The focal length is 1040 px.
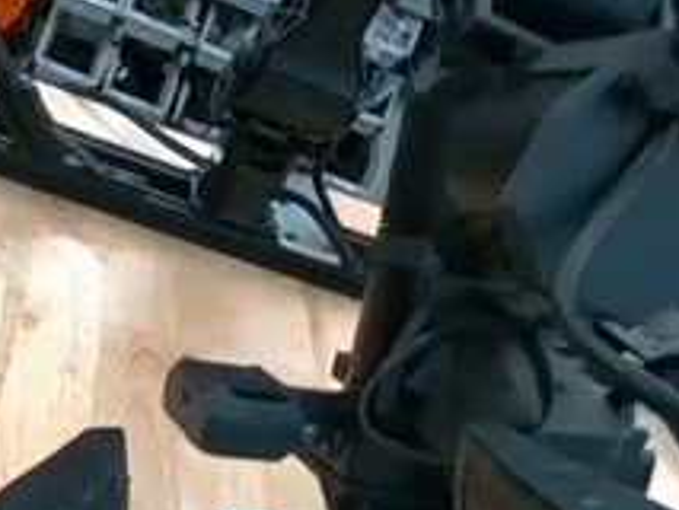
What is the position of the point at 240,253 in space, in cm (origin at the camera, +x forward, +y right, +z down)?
(71.8, -7.2, -0.1)

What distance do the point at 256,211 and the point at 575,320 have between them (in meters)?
0.455

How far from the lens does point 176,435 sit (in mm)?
523

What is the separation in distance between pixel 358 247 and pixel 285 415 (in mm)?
458

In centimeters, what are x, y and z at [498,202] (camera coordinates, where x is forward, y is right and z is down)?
(28.0, 4.0, -1.4)

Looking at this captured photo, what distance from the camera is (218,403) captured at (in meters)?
0.326

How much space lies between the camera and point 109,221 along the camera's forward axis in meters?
0.680

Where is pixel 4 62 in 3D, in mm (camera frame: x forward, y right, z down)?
(631, -213, -122)

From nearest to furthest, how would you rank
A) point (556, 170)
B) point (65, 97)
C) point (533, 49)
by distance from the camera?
point (556, 170) → point (533, 49) → point (65, 97)

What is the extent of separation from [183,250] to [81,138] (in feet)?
0.381

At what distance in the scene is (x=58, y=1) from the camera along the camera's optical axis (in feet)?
7.590

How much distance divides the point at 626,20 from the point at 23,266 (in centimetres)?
37.6

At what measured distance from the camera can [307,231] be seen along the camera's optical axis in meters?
0.754

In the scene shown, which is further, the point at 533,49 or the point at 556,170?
the point at 533,49

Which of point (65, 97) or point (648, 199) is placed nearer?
point (648, 199)

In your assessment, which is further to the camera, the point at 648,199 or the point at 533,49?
the point at 533,49

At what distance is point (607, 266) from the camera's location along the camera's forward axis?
0.283 metres

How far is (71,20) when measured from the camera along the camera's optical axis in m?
2.356

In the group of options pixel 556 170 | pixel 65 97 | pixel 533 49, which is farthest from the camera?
pixel 65 97

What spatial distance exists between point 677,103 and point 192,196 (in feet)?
1.590

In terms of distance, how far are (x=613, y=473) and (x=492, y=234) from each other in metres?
0.081

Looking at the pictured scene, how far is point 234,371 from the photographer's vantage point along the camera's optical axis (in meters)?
0.348

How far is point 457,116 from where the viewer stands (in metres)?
0.342
